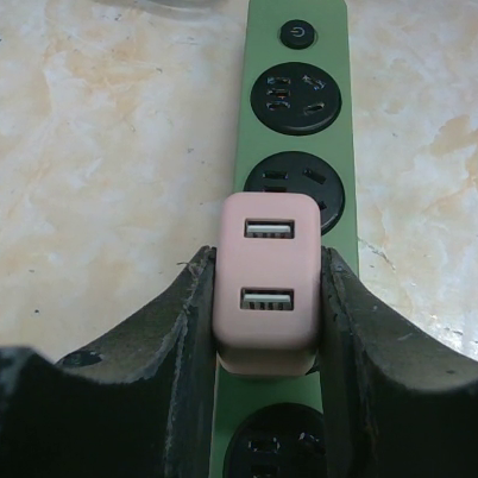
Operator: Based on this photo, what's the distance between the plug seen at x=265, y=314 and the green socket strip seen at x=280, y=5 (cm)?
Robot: around 16.4 cm
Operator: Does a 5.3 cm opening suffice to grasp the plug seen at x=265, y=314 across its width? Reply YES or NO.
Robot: YES
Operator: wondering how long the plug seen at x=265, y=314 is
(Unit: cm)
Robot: around 4.6 cm
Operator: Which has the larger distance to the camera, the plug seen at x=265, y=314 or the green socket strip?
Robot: the green socket strip
